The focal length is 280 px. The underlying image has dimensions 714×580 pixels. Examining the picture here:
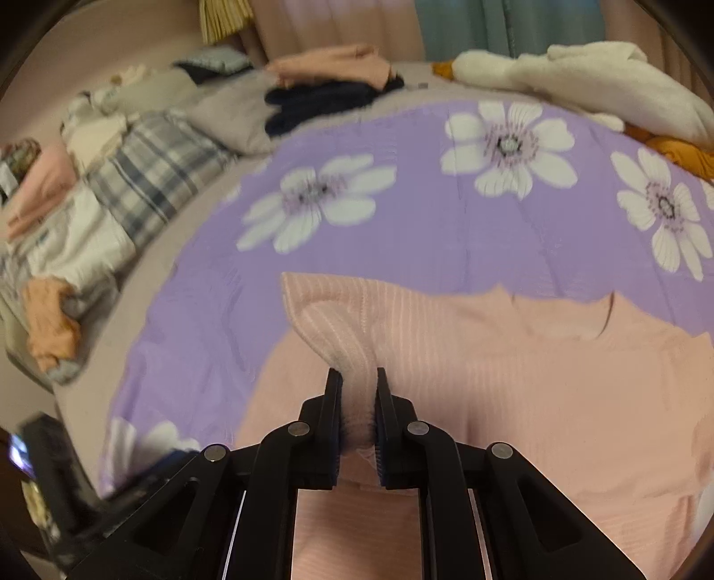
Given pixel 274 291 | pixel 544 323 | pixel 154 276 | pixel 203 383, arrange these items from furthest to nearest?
pixel 154 276, pixel 274 291, pixel 203 383, pixel 544 323

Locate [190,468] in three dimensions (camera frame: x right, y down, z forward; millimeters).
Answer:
(-45, 44, 56)

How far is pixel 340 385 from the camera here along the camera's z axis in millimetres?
108

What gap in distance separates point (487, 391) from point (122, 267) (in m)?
0.650

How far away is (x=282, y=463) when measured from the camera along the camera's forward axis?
62 mm

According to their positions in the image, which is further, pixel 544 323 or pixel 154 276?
pixel 154 276

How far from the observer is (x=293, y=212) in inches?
14.64

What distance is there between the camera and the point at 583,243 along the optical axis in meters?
0.217

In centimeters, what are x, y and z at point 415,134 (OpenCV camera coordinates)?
(10.3, -30.0, 40.4)

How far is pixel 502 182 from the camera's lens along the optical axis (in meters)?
0.303

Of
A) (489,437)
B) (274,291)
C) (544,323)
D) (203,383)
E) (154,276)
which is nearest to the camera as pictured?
(489,437)

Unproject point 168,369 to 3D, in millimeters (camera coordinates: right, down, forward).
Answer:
(-213, 71, 254)

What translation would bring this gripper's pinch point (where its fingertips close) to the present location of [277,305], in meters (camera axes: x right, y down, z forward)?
(-0.080, -0.037, 0.140)

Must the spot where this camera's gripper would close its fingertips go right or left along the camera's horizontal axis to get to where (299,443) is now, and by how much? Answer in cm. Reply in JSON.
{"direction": "left", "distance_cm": 1.7}

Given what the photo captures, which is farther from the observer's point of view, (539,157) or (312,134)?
(312,134)

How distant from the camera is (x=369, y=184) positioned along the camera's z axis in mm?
373

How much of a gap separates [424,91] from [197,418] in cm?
65.8

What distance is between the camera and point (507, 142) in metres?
0.328

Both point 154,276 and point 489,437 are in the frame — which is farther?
point 154,276

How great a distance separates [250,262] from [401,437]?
1.002 feet

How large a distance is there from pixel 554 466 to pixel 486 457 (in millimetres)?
122

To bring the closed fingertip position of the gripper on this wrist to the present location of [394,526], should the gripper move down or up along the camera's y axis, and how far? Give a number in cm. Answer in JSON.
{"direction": "down", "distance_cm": 9.7}

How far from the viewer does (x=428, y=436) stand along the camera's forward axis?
7.2 cm

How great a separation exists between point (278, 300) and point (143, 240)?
46.7 cm

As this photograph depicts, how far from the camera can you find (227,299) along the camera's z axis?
29.5 centimetres

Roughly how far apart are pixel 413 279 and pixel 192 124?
79.0 centimetres

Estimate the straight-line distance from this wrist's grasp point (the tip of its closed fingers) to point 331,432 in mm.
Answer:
53
